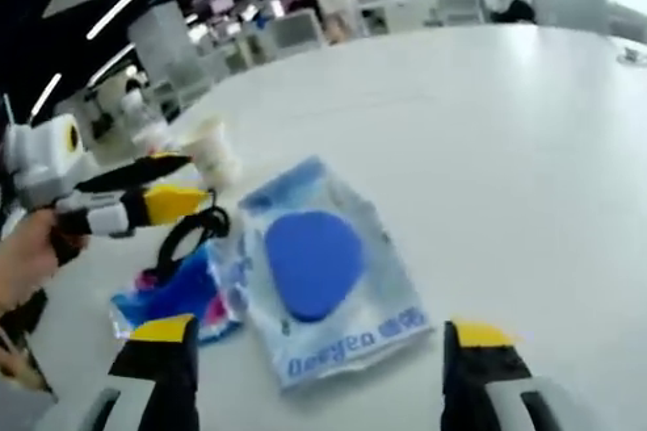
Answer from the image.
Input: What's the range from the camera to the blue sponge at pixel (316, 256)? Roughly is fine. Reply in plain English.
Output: The camera is separated from the blue sponge at pixel (316, 256) by 216 mm.
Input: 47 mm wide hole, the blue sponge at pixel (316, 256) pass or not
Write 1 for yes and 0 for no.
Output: 0
